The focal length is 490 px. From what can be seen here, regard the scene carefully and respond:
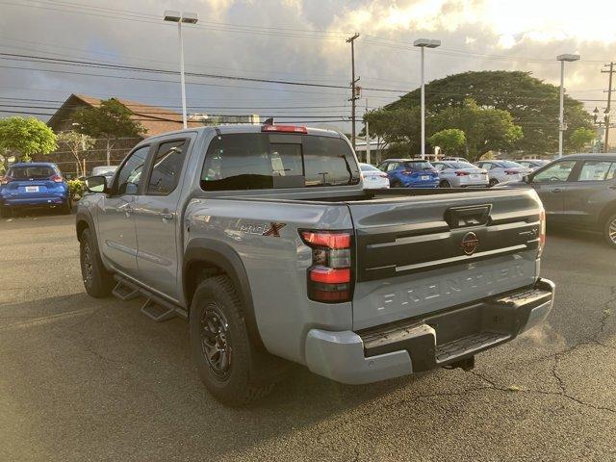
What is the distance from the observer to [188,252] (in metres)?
3.38

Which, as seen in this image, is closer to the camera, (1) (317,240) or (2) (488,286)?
(1) (317,240)

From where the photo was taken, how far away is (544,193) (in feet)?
31.0

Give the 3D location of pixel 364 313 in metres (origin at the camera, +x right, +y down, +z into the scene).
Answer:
(0.29, 0.42, 2.54)

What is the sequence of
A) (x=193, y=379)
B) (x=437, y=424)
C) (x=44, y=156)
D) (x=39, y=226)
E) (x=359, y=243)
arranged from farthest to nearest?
(x=44, y=156)
(x=39, y=226)
(x=193, y=379)
(x=437, y=424)
(x=359, y=243)

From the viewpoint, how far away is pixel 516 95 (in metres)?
71.4

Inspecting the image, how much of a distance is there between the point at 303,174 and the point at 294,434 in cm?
208

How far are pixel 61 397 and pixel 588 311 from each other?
4931mm

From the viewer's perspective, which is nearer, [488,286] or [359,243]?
[359,243]

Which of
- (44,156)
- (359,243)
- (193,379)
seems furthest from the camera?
(44,156)

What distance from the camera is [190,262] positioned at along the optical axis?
340 cm

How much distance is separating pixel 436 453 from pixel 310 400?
3.09ft

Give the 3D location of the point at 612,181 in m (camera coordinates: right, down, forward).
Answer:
(5.29, -0.86, 8.54)

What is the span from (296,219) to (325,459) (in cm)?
131

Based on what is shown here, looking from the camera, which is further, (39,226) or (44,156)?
(44,156)

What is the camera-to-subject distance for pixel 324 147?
14.3ft

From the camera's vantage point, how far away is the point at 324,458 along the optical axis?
2.67 m

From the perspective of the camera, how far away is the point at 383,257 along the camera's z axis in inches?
99.0

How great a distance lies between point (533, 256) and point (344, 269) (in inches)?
67.6

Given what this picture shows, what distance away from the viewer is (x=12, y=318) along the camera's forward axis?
5.24 metres

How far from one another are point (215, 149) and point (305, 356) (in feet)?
6.12

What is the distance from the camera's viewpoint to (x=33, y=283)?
22.2 feet

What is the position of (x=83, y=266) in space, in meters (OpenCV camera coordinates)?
(-2.81, 0.44, 6.15)
